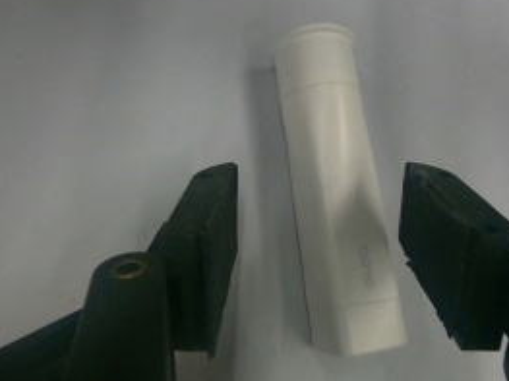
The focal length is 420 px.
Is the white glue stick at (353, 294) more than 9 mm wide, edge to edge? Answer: Yep
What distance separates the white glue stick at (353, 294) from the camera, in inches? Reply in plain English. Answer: The white glue stick at (353, 294) is at a depth of 4.2 in.
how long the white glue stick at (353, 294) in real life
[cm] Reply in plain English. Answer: The true length of the white glue stick at (353, 294), not its pixel size, is 9.2 cm.
